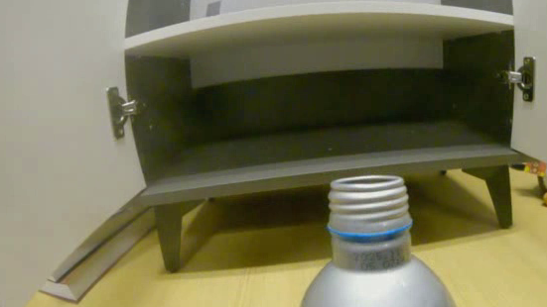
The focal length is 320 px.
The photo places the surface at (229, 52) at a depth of 0.540 m.
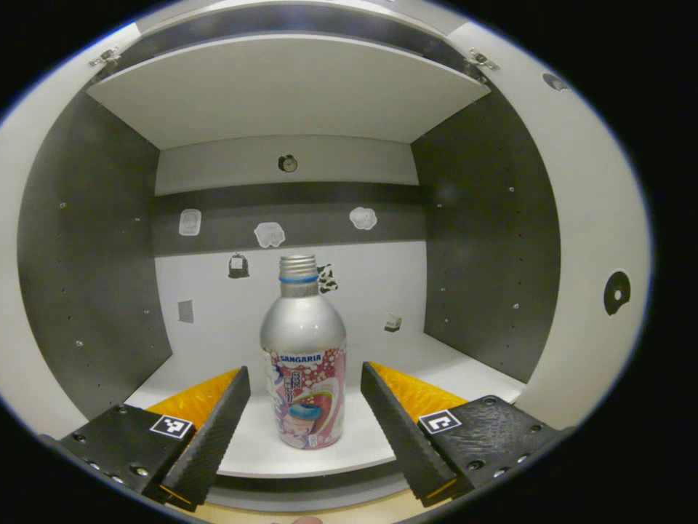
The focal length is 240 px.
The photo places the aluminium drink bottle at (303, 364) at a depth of 0.132 m.
